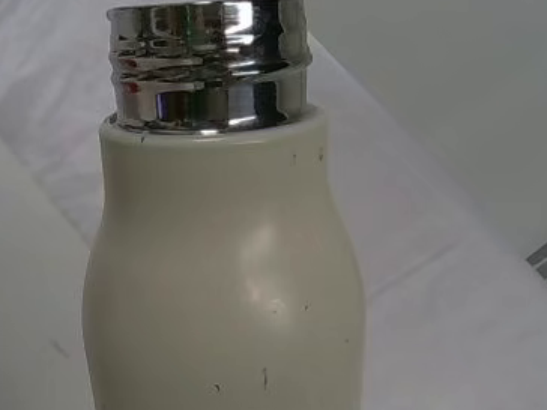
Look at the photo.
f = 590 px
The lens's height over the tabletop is 24 cm.
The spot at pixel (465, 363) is 21 cm above the tabletop.
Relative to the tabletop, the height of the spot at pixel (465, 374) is 20 cm.
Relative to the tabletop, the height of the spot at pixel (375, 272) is 20 cm.
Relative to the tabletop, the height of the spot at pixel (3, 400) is 0 cm.
